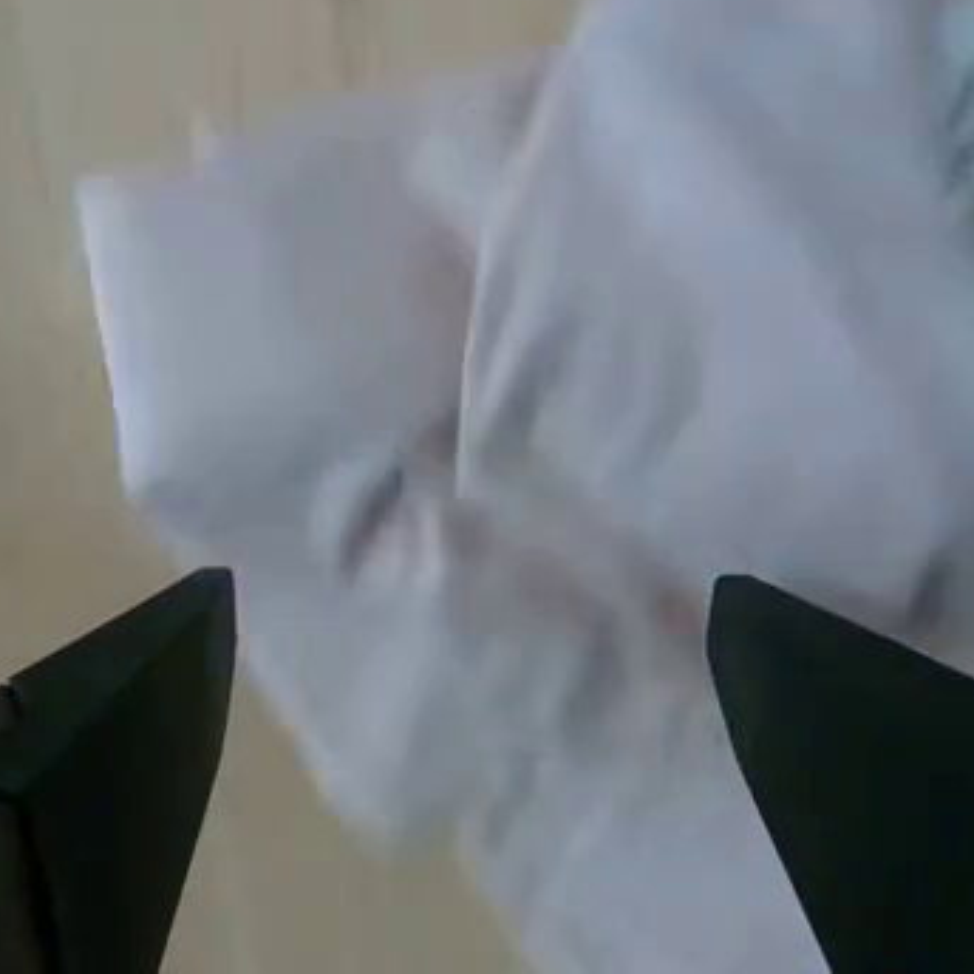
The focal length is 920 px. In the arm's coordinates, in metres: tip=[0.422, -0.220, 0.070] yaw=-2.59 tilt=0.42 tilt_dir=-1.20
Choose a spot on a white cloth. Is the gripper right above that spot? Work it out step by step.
White cloth: pixel (564, 341)
Spot straight below the gripper: (439, 606)
Gap right in the image ≈ 0.014 m
Gap up in the image ≈ 0.037 m
Image right, in the arm's axes = (cos(yaw), sin(yaw)) = (cos(-2.59), sin(-2.59)) = (-0.852, -0.524)
Image up, in the arm's axes = (-sin(yaw), cos(yaw)) = (0.524, -0.852)
Move = gap right · image right + gap up · image up = 0.014 · (-0.852, -0.524) + 0.037 · (0.524, -0.852) = (0.007, -0.039) m
New position = tip + move = (0.422, -0.220) + (0.007, -0.039) = (0.429, -0.259) m
Length of the move = √(0.007² + (-0.039)²) = 0.040 m
Lined up (within 0.02 m)? 0.040 ≥ 0.02, so no
